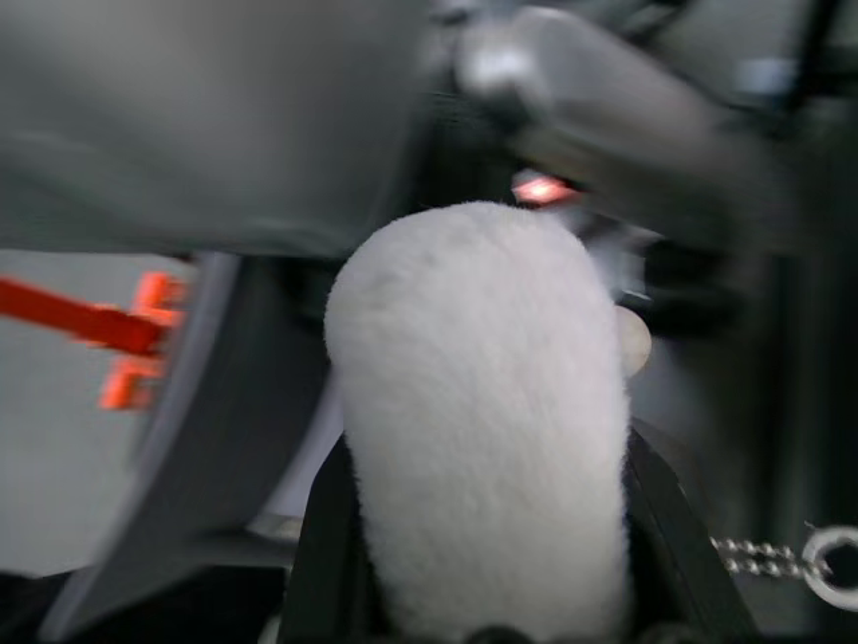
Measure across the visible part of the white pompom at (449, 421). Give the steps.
Real size ≈ 3.5 cm
Opposite edges: (345, 421), (628, 421)
Size in the image = 628 - 345 = 283 px
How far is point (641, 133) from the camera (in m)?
0.293
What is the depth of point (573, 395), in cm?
6.1
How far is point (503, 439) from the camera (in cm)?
5.9
